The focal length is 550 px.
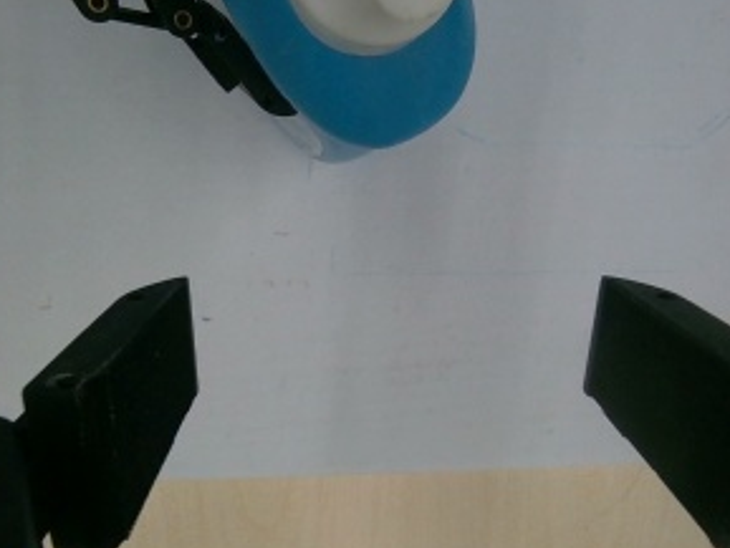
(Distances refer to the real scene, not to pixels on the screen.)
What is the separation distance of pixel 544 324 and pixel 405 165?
12.6 cm

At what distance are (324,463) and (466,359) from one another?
0.339ft

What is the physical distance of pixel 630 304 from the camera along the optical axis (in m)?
0.096

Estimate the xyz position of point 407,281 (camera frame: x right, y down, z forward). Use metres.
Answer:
(0.024, 0.004, 0.309)

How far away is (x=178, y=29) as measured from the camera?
154 mm

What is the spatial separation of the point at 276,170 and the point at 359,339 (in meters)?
0.104

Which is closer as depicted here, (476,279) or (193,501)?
(476,279)

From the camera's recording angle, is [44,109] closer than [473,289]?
Yes

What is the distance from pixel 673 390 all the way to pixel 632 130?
0.268 metres

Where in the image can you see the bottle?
[362,54]

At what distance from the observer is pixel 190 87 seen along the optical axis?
0.272 meters

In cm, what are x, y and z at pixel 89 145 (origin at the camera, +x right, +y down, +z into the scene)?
(-13.8, -6.5, 26.9)

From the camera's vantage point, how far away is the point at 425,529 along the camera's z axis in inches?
14.71

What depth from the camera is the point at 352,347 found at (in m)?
0.312

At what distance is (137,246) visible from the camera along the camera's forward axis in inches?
11.11

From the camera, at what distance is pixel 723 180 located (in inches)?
12.95

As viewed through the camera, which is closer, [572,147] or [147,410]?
[147,410]

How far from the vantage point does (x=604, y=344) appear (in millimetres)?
107
